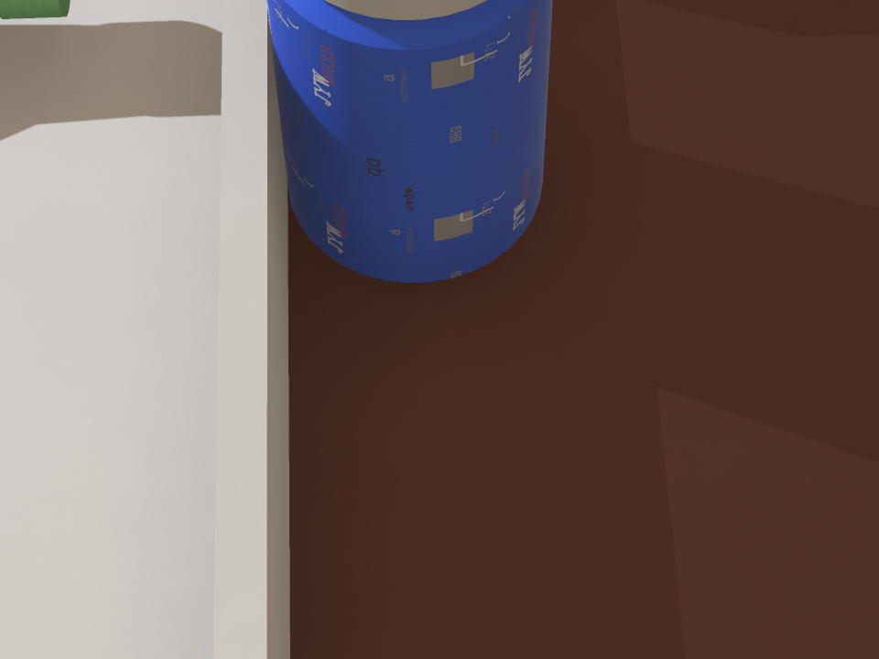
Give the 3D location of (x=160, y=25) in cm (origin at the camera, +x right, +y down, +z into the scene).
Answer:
(-7.9, -8.6, 63.0)

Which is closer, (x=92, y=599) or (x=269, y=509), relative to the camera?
(x=269, y=509)

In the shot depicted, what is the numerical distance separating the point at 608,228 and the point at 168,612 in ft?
0.518

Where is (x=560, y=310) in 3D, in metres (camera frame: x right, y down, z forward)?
(0.032, -0.005, 0.582)

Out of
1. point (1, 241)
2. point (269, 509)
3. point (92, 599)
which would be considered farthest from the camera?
point (1, 241)

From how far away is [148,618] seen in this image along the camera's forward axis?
534 mm

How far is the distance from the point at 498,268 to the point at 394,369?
0.135 ft

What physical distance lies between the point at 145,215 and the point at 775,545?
18.8 centimetres

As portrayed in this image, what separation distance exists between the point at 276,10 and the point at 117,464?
0.403 feet

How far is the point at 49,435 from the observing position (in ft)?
1.839

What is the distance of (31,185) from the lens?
60.1 centimetres

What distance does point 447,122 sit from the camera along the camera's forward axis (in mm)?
523

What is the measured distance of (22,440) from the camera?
56.0 cm

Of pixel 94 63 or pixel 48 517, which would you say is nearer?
pixel 48 517

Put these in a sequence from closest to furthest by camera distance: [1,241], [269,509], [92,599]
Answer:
[269,509]
[92,599]
[1,241]

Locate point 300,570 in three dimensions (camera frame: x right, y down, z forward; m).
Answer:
(-0.034, 0.059, 0.544)

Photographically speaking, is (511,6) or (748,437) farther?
(748,437)

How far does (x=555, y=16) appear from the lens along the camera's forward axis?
635 millimetres

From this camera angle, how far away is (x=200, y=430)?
22.08 inches

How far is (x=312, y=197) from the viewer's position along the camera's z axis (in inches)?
22.33

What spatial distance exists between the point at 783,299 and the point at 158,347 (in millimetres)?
163

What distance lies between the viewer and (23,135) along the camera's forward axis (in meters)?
0.610

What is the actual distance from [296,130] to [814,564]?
16.6cm
